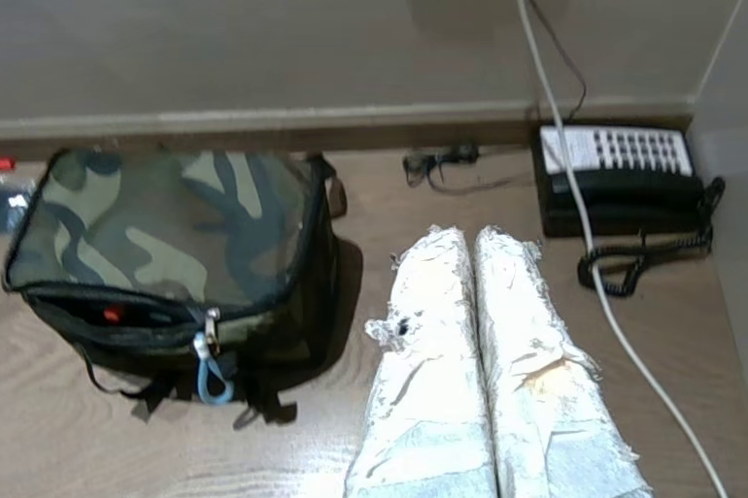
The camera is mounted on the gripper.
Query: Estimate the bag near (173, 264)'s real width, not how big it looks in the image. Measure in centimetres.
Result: 34.6 centimetres
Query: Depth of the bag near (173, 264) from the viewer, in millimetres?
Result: 646 millimetres
